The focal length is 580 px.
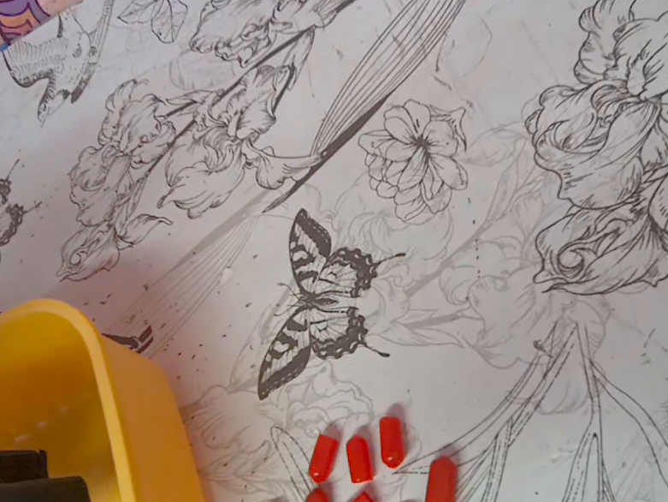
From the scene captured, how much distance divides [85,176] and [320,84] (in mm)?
169

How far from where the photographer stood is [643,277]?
0.222 meters

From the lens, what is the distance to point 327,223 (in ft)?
0.972

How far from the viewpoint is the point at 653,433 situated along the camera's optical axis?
0.658 feet

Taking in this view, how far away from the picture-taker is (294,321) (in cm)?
28.3

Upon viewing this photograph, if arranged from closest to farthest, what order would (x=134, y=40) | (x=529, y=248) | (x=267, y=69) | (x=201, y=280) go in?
(x=529, y=248) → (x=201, y=280) → (x=267, y=69) → (x=134, y=40)

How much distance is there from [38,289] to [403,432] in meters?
0.254

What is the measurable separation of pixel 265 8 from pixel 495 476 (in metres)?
0.294

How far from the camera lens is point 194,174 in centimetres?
34.9

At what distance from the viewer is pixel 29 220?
1.307 feet

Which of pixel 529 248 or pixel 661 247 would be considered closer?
pixel 661 247

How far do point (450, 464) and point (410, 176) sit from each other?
13.0cm

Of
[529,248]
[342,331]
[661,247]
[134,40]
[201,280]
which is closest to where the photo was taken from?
[661,247]

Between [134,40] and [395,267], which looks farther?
[134,40]

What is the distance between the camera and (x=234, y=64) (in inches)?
14.57

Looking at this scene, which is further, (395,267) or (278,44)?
(278,44)

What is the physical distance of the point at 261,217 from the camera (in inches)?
12.45

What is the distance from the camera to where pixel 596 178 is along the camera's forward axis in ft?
0.807

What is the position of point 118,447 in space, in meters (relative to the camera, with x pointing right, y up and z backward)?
(-0.080, -0.069, -0.217)

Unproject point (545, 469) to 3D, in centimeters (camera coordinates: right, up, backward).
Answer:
(8.2, -7.8, -21.1)

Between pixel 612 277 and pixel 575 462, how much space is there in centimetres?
7.1

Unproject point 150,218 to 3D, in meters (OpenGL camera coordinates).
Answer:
(-0.107, 0.017, -0.351)

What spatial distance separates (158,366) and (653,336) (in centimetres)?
22.2
